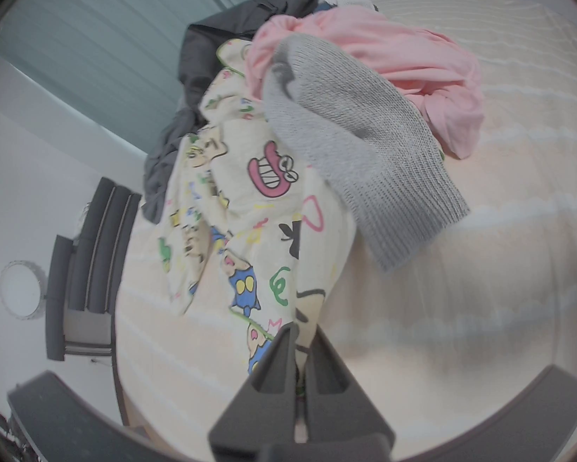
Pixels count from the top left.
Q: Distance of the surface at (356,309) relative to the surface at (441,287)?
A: about 6.4 cm
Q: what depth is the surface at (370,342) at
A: about 11.0 cm
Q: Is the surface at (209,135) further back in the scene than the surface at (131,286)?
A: no
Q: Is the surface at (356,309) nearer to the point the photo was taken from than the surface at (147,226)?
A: yes
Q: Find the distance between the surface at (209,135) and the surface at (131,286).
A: about 40.8 cm
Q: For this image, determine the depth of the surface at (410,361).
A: about 9.3 cm
